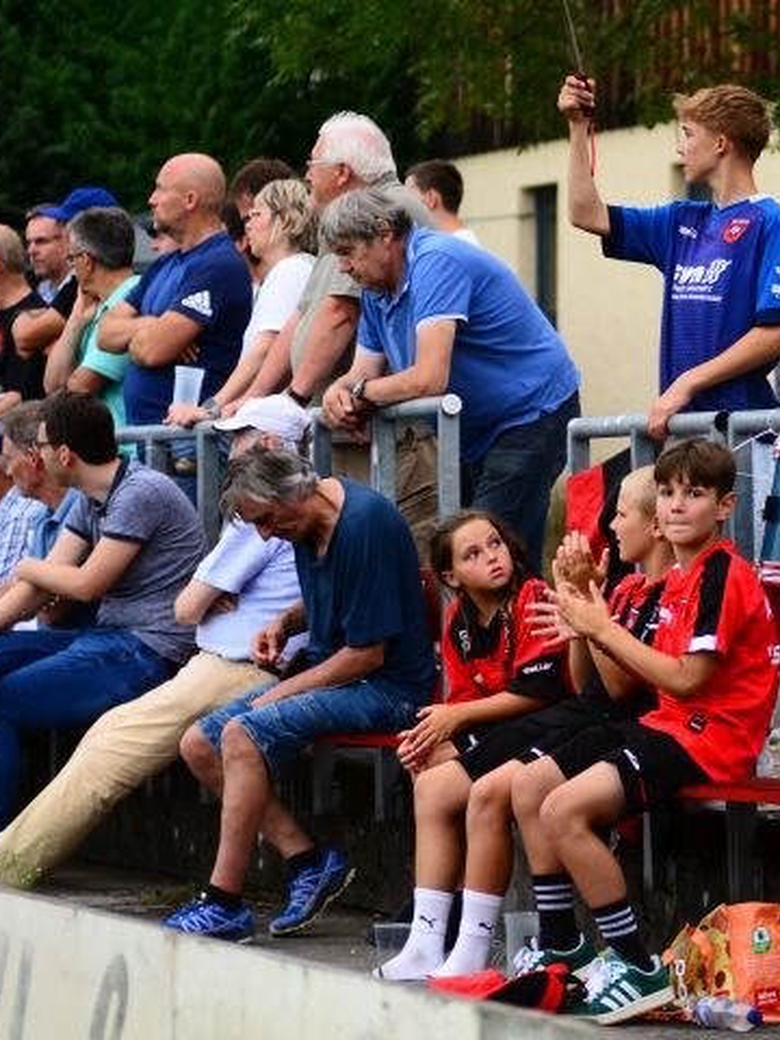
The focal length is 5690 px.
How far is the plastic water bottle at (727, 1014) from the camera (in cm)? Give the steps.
Endpoints: (691, 1009), (762, 1018)
True span: about 16.6 cm
Apparent span = sqrt((762 - 691)^2 + (1018 - 1009)^2) = 72 px
Depth = focal length * true span / apparent span = 5690 * 16.6 / 72 = 1311.9 cm
